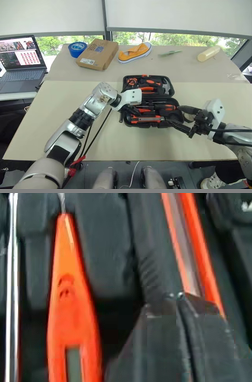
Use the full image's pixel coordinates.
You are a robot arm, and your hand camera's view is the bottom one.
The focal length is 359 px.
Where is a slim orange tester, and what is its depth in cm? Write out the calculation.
Pixel: (73, 369)
Opposite edges: (48, 334), (97, 332)
Apparent size = √((97 − 48)² + (334 − 332)²) = 49 px
Actual size ≈ 1.7 cm
Distance from the camera = focal length × actual size / apparent size = 359 × 1.7 / 49 = 12.5 cm
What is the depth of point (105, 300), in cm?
12.9
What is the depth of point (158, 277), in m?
0.116
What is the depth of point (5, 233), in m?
0.139
